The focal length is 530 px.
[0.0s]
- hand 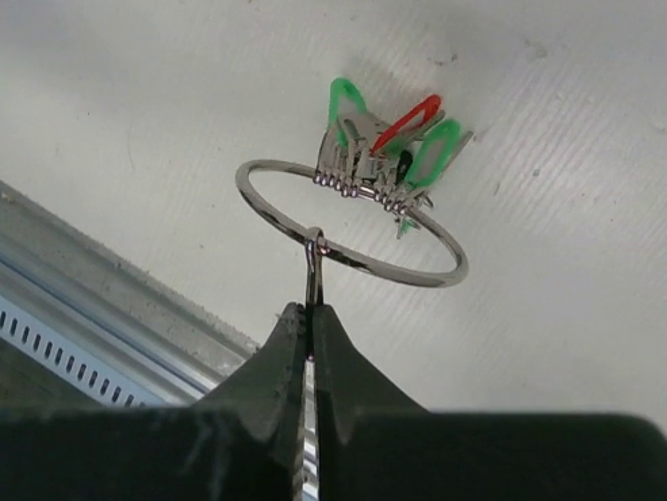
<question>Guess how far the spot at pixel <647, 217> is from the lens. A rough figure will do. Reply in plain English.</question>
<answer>It's roughly 276 mm from the lens.</answer>
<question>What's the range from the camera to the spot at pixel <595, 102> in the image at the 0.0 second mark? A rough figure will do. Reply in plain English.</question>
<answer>Looks like 265 mm.</answer>
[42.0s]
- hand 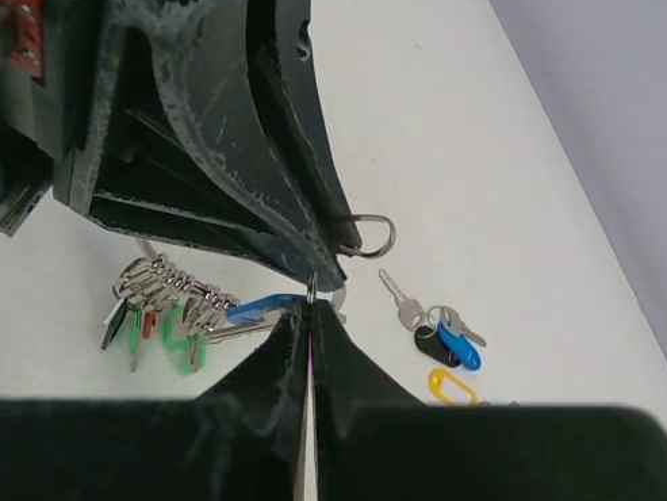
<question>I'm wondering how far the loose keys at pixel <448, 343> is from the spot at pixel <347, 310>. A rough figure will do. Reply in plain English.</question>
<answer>About 92 mm apart.</answer>
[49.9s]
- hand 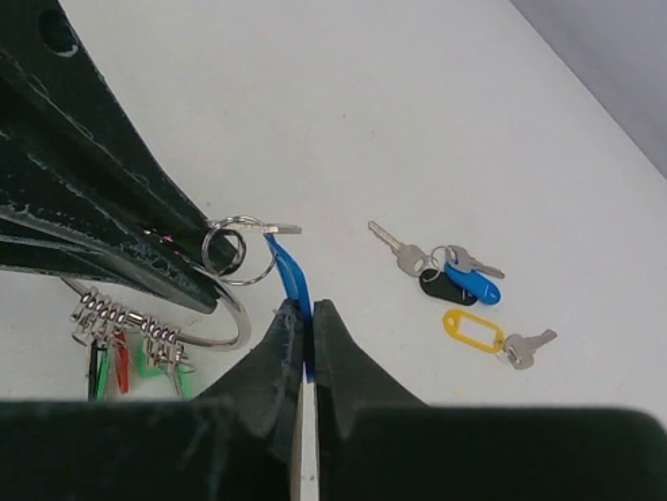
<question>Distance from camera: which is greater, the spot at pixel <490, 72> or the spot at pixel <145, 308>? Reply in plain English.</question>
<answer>The spot at pixel <490, 72> lies farther out.</answer>
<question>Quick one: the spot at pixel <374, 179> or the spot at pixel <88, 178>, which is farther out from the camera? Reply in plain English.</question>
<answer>That's the spot at pixel <374, 179>.</answer>
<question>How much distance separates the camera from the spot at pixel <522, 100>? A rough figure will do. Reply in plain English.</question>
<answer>The spot at pixel <522, 100> sits about 525 mm away.</answer>
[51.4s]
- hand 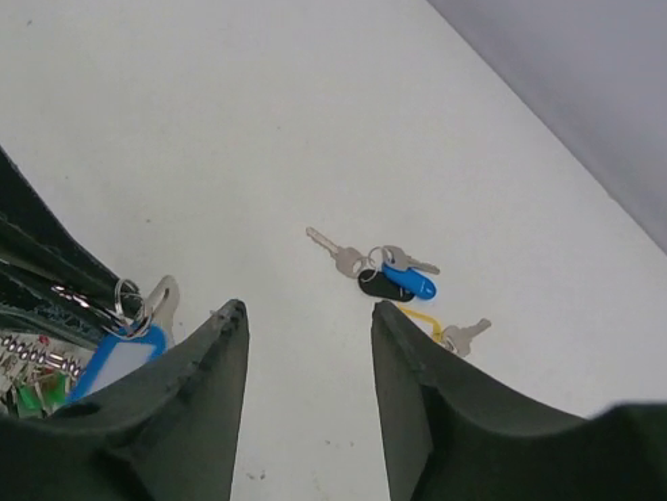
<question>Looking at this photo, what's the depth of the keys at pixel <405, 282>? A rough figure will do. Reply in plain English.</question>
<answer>It's about 413 mm away.</answer>
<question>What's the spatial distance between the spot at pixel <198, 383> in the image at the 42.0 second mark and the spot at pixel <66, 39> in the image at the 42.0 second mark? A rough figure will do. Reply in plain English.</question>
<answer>260 mm or so.</answer>
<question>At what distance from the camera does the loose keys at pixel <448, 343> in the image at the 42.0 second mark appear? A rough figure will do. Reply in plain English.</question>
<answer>About 415 mm.</answer>
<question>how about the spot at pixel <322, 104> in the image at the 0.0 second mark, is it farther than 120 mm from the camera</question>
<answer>yes</answer>
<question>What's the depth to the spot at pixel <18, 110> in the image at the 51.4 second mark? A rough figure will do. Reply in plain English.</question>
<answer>About 359 mm.</answer>
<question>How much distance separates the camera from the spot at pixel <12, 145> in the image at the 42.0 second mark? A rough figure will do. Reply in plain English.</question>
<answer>Estimated at 113 mm.</answer>
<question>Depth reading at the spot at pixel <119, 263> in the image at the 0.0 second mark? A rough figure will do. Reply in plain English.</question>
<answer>361 mm or so.</answer>
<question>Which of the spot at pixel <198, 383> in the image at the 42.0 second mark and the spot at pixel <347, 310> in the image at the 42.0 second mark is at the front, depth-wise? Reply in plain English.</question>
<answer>Going with the spot at pixel <198, 383> in the image at the 42.0 second mark.</answer>
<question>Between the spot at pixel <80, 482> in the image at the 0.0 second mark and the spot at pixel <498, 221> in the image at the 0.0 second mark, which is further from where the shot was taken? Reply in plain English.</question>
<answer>That's the spot at pixel <498, 221> in the image at the 0.0 second mark.</answer>
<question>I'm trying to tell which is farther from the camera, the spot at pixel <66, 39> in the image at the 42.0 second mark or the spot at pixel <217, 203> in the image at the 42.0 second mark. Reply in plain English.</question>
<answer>Looks like the spot at pixel <217, 203> in the image at the 42.0 second mark.</answer>
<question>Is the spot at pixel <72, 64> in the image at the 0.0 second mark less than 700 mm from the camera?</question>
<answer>yes</answer>
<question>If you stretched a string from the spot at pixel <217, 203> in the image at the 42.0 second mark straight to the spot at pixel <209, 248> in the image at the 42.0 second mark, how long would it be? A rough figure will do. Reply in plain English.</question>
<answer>Just about 22 mm.</answer>
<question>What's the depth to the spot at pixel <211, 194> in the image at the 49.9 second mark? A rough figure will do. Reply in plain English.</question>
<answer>Depth: 355 mm.</answer>
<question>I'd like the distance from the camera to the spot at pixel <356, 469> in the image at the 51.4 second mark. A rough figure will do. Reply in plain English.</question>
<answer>That's 335 mm.</answer>
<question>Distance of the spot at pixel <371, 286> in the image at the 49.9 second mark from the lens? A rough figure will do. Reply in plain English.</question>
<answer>That's 369 mm.</answer>
